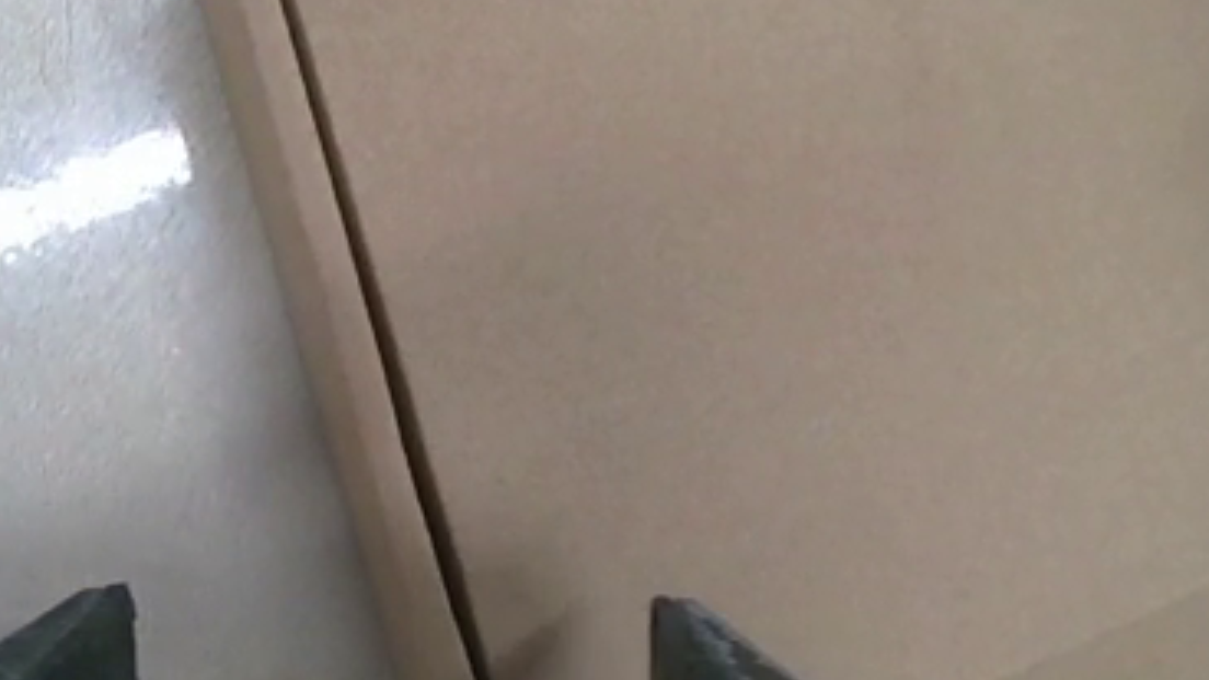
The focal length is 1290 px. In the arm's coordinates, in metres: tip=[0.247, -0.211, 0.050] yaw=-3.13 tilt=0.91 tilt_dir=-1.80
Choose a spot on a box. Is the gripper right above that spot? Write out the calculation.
Box: pixel (842, 218)
Where the gripper would land: (314, 587)
Error right in the image ≈ 0.069 m
Error up in the image ≈ 0.053 m
Image right, in the arm's axes = (cos(yaw), sin(yaw)) = (cos(-3.13), sin(-3.13)) = (-1.000, -0.012)
Image up, in the arm's axes = (-sin(yaw), cos(yaw)) = (0.012, -1.000)
Move = error right · image right + error up · image up = 0.069 · (-1.000, -0.012) + 0.053 · (0.012, -1.000) = (-0.068, -0.054) m
Target = tip + move = (0.247, -0.211) + (-0.068, -0.054) = (0.179, -0.265) m
Distance to move = √((-0.068)² + (-0.054)²) = 0.087 m
Lined up (within 0.02 m)? 0.087 ≥ 0.02, so no
